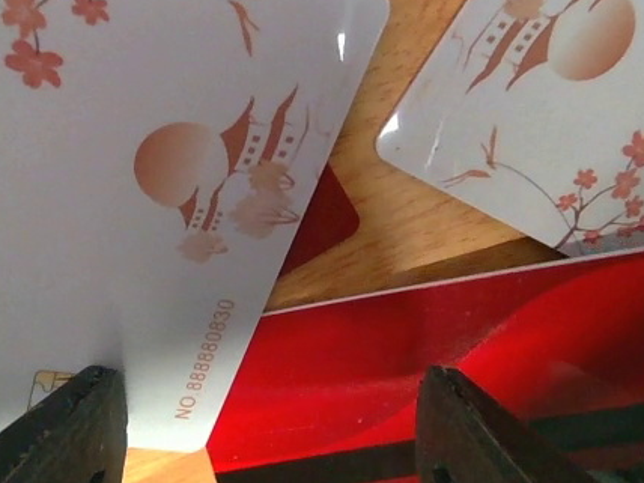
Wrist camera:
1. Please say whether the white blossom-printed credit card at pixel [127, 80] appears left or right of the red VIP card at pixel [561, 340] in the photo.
left
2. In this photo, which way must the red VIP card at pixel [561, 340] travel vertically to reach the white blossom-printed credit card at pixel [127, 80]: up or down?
up
